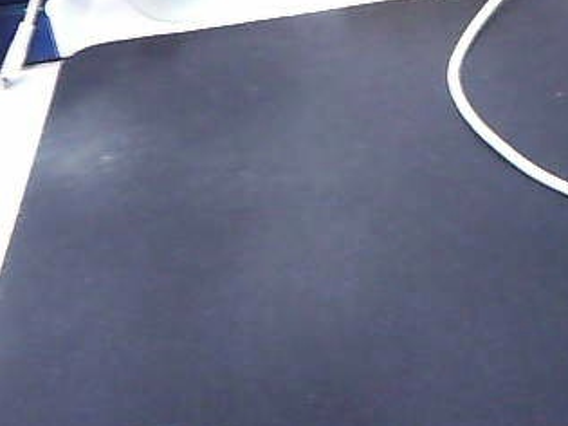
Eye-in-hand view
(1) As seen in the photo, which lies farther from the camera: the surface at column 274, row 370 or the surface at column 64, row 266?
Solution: The surface at column 64, row 266
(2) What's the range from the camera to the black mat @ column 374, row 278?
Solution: 267 mm
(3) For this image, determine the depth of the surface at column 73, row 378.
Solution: 254 mm
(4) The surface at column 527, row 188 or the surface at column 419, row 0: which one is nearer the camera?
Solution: The surface at column 527, row 188
